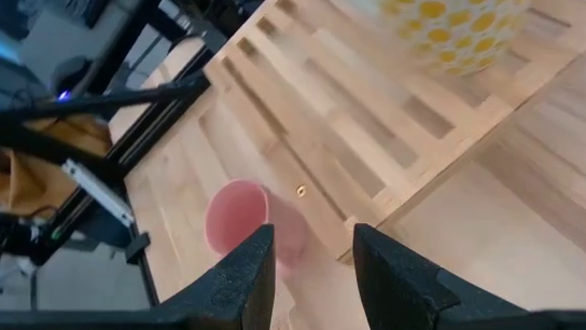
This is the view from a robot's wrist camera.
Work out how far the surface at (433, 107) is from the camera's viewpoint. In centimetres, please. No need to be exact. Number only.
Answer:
22
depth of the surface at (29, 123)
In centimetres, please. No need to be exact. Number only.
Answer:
53
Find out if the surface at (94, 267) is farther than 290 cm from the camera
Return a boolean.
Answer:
false
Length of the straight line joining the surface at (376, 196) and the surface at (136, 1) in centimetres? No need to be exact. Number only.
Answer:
80
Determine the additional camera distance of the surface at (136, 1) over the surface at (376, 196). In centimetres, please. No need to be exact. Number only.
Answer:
57
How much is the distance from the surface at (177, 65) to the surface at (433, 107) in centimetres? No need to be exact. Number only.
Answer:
61
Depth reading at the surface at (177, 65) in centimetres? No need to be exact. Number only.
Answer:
72
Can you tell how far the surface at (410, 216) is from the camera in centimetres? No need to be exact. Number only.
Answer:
38
